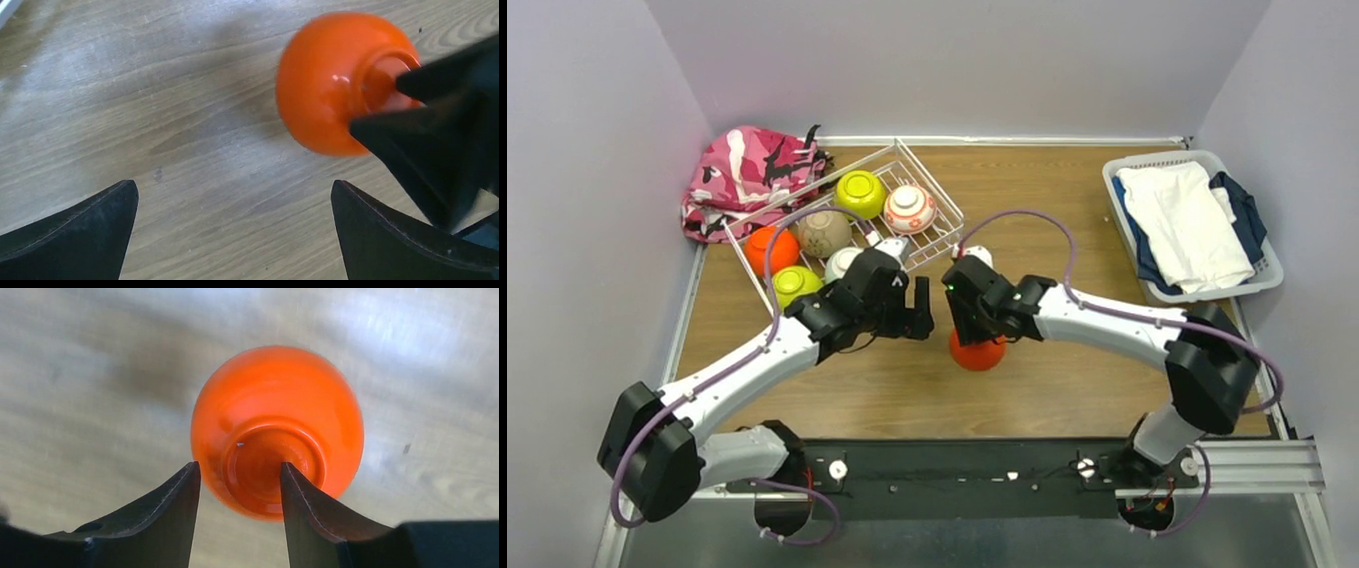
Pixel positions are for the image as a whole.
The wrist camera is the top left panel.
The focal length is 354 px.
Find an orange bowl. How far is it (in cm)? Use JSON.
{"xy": [336, 83], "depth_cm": 21.6}
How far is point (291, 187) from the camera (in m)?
0.28
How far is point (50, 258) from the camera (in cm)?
8.6
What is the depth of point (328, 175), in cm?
28.6
